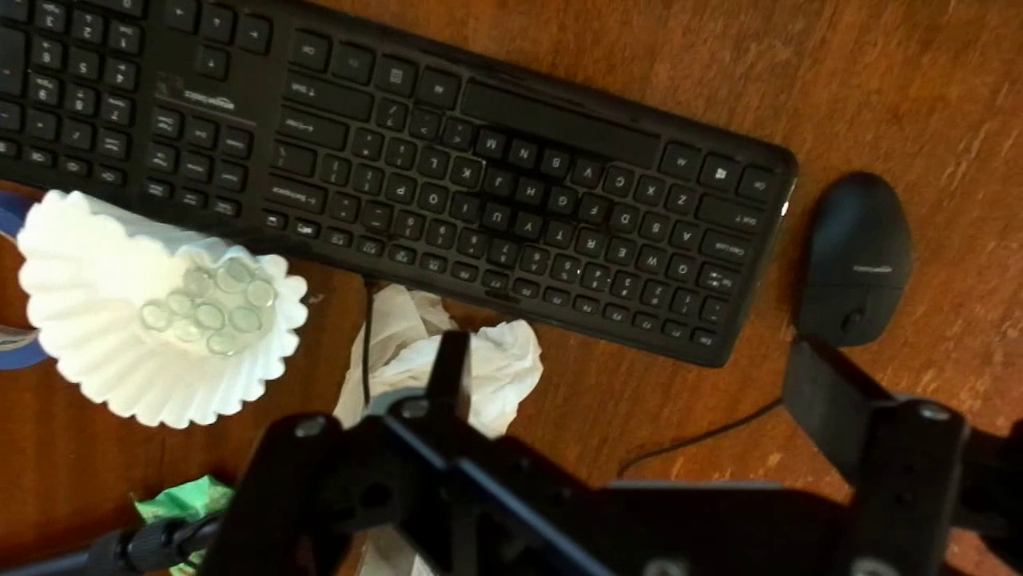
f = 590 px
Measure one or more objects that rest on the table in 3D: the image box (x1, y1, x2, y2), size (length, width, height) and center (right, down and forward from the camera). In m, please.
- white coffee filter: [18, 190, 308, 428], [0.154, 0.117, 0.053], [-0.201, 0.015, 0.354] m

